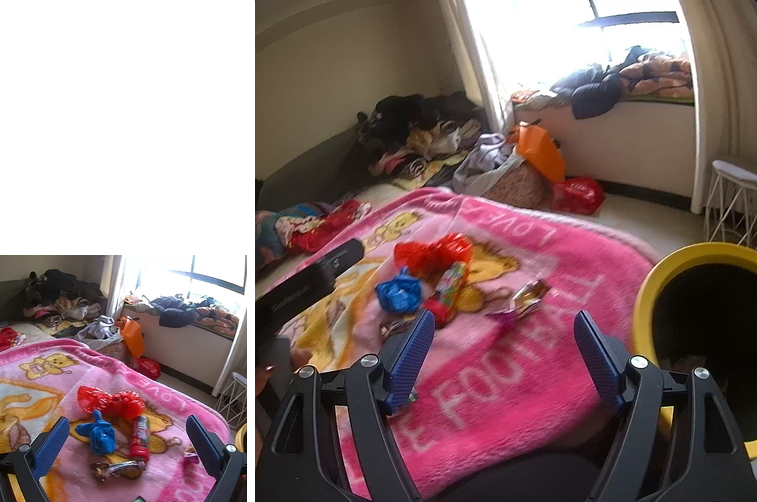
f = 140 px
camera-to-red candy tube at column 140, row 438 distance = 228 mm.
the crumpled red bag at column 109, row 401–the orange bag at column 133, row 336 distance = 1249 mm.
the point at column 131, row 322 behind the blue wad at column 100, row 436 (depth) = 1219 mm.
